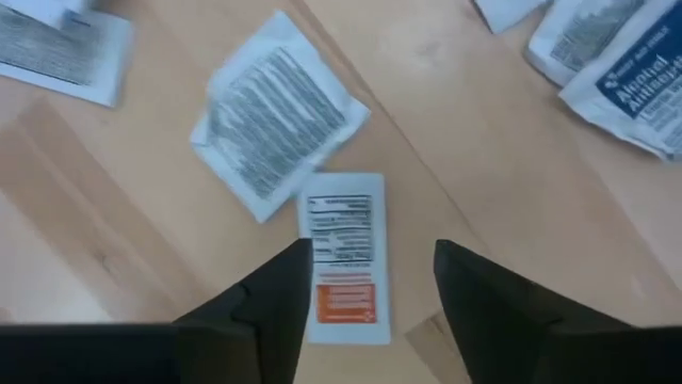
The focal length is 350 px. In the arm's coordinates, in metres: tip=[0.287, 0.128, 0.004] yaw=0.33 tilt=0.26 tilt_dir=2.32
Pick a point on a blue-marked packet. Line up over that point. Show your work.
Blue-marked packet: at (623, 94)
Where the gripper would land: (375, 241)
Offset right in the image ≈ 0.075 m
Offset up in the image ≈ 0.049 m
Image right, in the arm's axes = (cos(yaw), sin(yaw)) = (cos(0.33), sin(0.33)) = (0.946, 0.324)
Image up, in the arm's axes = (-sin(yaw), cos(yaw)) = (-0.324, 0.946)
Move = offset right × image right + offset up × image up = 0.075 × (0.946, 0.324) + 0.049 × (-0.324, 0.946) = (0.055, 0.071) m
Goal = tip + move = (0.287, 0.128) + (0.055, 0.071) = (0.342, 0.199) m
Distance to move = √(0.055² + 0.071²) = 0.090 m
Lined up to begin with (within 0.02 m)? 0.090 ≥ 0.02, so no
